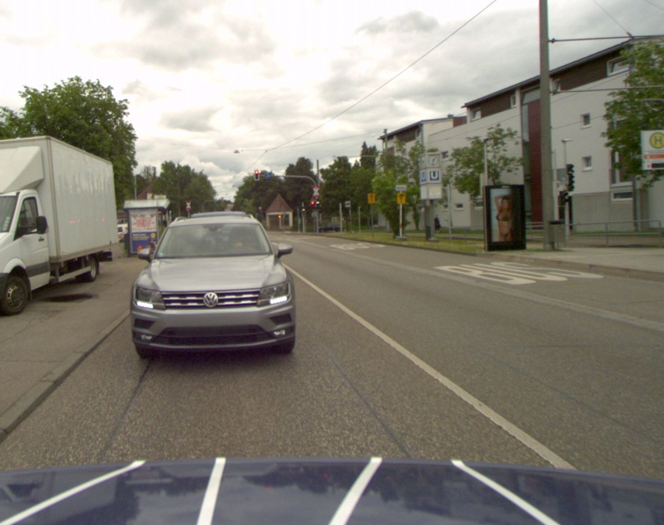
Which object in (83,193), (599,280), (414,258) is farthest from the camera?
(414,258)

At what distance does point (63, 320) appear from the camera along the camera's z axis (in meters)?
7.27

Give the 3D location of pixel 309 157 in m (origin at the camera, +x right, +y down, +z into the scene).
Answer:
(-4.42, -17.88, 78.64)

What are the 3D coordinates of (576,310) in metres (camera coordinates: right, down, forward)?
(3.98, 0.77, 9.25)

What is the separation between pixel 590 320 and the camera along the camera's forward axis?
8669 millimetres

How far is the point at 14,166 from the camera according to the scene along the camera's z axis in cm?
766

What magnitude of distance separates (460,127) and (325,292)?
126ft

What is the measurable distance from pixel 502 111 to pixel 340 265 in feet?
91.6

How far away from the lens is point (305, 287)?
1136cm

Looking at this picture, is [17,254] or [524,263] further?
[524,263]

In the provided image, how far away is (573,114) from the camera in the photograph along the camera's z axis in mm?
34102

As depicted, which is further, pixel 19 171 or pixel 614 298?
pixel 614 298

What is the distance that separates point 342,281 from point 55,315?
7.27 metres

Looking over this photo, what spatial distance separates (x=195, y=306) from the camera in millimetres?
4432

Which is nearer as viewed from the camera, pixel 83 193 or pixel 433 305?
pixel 433 305

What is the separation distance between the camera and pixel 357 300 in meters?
9.81

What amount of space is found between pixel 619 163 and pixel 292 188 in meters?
54.9

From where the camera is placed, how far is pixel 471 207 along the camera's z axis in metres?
44.7

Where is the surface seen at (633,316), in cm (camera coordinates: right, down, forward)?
(454, 80, 877)

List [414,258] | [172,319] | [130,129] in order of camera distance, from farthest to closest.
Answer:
1. [130,129]
2. [414,258]
3. [172,319]

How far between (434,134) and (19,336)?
46.7m

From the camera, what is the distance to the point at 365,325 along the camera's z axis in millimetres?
7551

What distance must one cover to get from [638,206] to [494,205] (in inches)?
687
